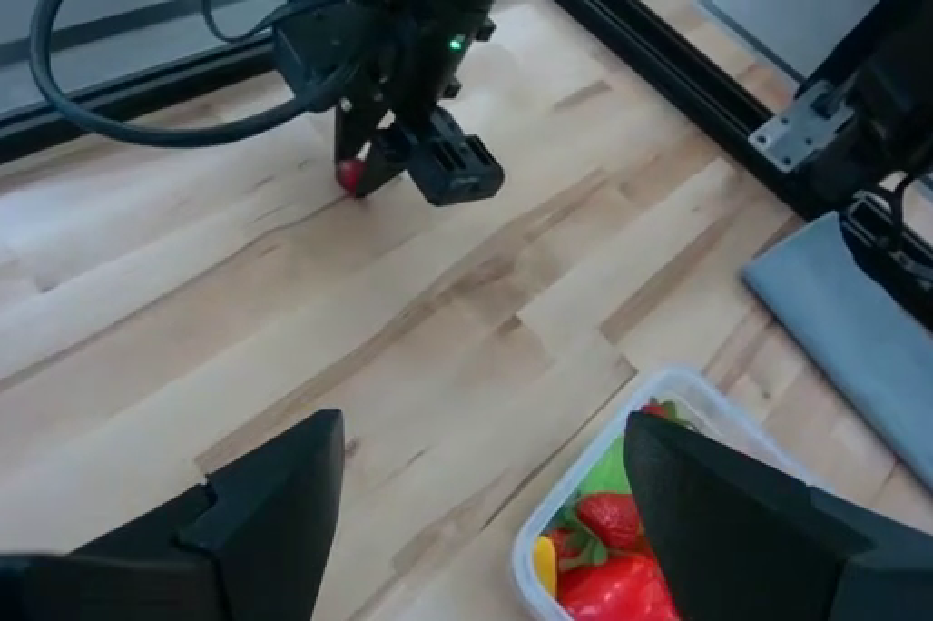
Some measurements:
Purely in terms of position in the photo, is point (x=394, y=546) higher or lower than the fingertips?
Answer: lower
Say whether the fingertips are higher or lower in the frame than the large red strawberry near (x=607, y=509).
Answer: higher
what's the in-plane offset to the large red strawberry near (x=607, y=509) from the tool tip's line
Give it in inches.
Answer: right 3.0 / down 5.1
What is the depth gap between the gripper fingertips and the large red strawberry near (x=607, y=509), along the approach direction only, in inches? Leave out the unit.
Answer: 6.0
